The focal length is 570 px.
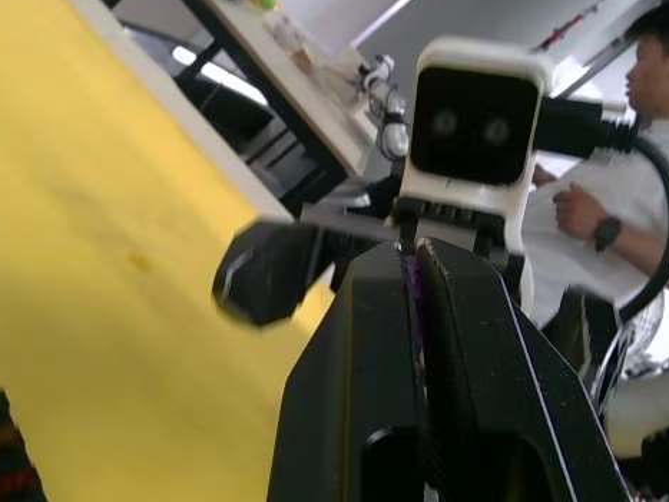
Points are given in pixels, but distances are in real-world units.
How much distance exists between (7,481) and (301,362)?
164 mm

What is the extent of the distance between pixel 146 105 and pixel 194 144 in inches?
2.52

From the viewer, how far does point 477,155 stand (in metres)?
0.204

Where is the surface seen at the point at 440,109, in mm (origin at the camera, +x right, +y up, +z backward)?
(38, 51, -200)

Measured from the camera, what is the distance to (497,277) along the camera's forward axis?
7.7 cm

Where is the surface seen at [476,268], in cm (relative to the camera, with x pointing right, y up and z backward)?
(2.0, -0.2, -7.9)

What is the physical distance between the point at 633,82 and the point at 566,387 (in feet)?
4.064

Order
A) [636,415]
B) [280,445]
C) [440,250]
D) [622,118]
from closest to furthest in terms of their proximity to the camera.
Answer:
[280,445] < [440,250] < [622,118] < [636,415]

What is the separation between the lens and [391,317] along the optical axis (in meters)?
0.070

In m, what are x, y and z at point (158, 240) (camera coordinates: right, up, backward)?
(-0.129, 0.008, -0.419)

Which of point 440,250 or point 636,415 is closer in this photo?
point 440,250

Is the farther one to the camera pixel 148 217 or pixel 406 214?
pixel 148 217

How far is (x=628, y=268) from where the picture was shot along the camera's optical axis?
1.002m

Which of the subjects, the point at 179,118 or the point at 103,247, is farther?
the point at 179,118

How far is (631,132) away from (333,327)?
0.165m

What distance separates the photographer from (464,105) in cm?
19.6

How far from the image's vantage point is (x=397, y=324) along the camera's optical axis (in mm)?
69

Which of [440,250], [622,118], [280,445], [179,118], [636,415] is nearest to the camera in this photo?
[280,445]

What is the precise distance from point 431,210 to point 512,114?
1.76 inches

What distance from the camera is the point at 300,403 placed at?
0.065 m

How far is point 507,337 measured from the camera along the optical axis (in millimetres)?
67

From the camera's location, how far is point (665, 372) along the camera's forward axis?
34.7 centimetres
